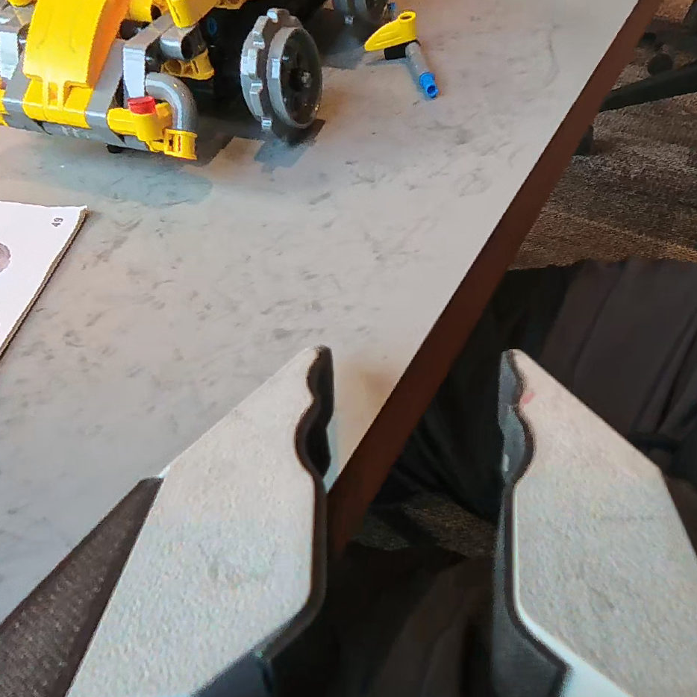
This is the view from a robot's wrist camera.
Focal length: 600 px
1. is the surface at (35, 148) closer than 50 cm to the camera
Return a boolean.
True
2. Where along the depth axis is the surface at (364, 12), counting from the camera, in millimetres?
The surface at (364, 12) sits about 267 mm away.
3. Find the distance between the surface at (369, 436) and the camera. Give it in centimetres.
15.2 cm or so.
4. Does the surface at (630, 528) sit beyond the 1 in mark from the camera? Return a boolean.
True
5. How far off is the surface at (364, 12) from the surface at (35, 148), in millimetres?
Close to 141 mm.
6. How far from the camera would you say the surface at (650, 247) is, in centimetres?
About 112.5 cm from the camera.
